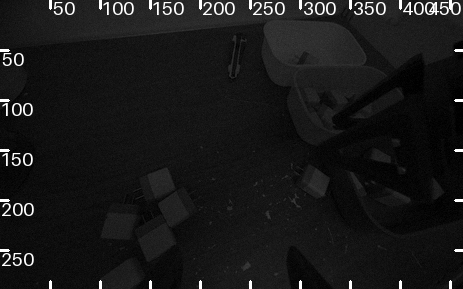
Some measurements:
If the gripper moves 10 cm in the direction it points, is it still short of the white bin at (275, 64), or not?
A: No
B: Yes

B: Yes

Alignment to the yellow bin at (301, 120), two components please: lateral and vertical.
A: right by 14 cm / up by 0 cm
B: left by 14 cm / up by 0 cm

A: right by 14 cm / up by 0 cm

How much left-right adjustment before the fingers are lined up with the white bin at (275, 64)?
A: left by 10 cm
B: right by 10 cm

B: right by 10 cm

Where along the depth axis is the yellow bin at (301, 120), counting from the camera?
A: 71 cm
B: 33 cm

B: 33 cm

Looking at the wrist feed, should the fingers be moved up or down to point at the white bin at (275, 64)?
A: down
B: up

B: up

